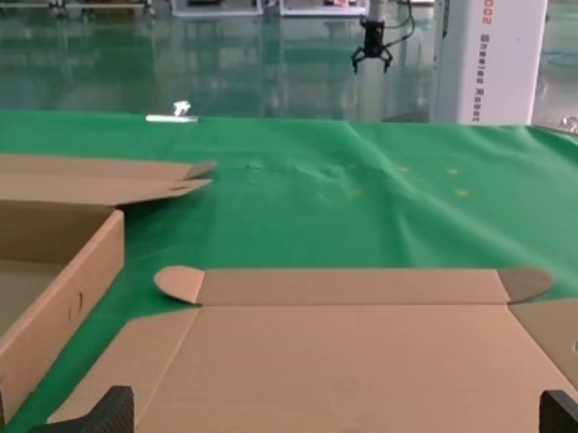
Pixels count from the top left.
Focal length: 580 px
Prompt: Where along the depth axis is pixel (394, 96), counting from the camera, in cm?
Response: It's about 348.0 cm away.

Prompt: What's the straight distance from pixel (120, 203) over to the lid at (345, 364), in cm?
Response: That's roughly 25.6 cm.

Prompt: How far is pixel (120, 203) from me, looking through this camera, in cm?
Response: Its depth is about 52.5 cm.

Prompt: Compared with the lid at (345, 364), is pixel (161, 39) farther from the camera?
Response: yes

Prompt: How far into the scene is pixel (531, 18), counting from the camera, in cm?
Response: The depth is 177.2 cm.

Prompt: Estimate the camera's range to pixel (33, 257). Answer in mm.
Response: Roughly 546 mm from the viewpoint.

